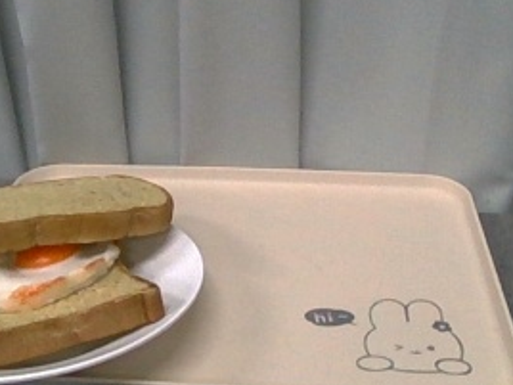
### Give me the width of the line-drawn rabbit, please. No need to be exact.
6 cm

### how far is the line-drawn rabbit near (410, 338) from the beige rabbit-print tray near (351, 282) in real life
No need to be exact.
7 cm

